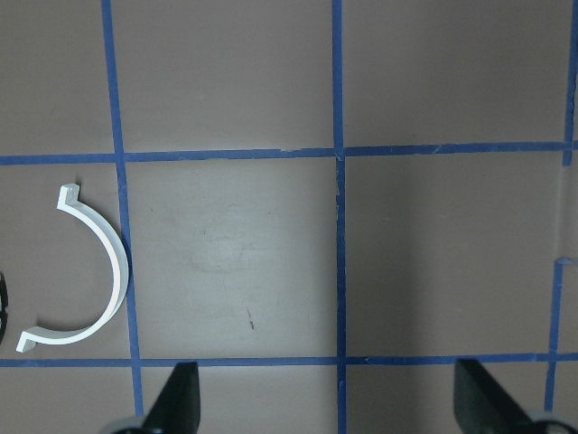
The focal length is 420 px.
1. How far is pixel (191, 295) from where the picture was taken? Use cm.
47.8 centimeters
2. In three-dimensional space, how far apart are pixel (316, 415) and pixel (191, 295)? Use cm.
20.5 centimeters
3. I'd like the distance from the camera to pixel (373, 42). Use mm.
432 millimeters
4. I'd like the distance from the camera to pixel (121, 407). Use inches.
19.8 inches
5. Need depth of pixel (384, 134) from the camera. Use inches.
17.6 inches
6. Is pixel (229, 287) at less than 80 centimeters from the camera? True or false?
true
